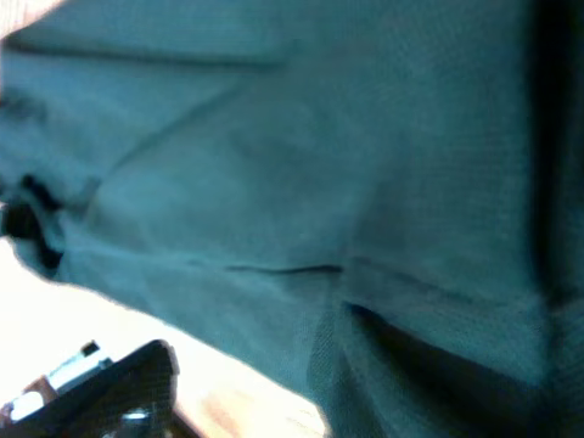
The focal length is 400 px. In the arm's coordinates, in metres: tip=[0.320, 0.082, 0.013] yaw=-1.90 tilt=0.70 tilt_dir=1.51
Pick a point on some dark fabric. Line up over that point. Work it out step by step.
Dark fabric: at (320, 183)
Going straight down, the gripper lands at: (376, 311)
Gap right in the image ≈ -0.023 m
Gap up in the image ≈ 0.031 m
Image right, in the arm's axes = (cos(yaw), sin(yaw)) = (cos(-1.90), sin(-1.90)) = (-0.323, -0.946)
Image up, in the arm's axes = (-sin(yaw), cos(yaw)) = (0.946, -0.323)
Move = gap right * image right + gap up * image up = -0.023 * (-0.323, -0.946) + 0.031 * (0.946, -0.323) = (0.037, 0.012) m
Goal = tip + move = (0.320, 0.082) + (0.037, 0.012) = (0.357, 0.094) m
Length of the move = sqrt(0.037^2 + 0.012^2) = 0.039 m
Lined up before the move (within 0.02 m)? 0.039 >= 0.02, so no
